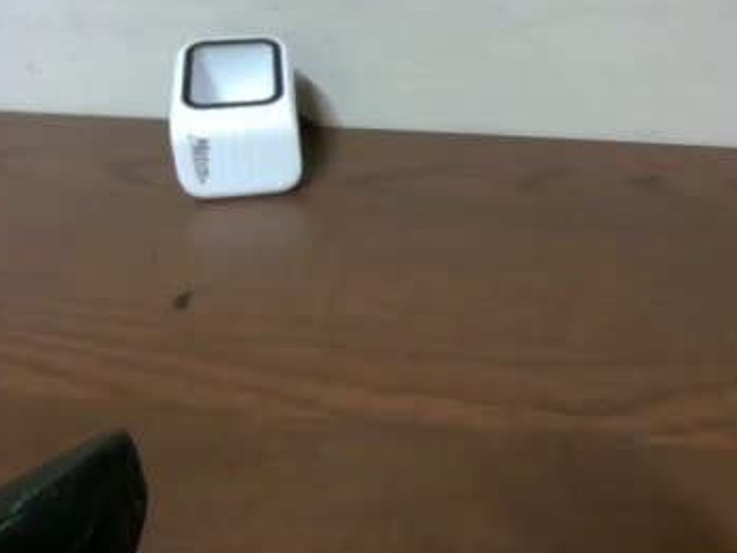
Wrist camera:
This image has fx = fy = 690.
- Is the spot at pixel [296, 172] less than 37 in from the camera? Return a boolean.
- true
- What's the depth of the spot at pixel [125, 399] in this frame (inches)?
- 13.9 in
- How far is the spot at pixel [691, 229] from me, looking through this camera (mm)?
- 441 mm
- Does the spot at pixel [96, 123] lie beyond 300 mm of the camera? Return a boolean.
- true
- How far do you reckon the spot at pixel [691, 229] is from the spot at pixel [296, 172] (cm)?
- 28.0 cm
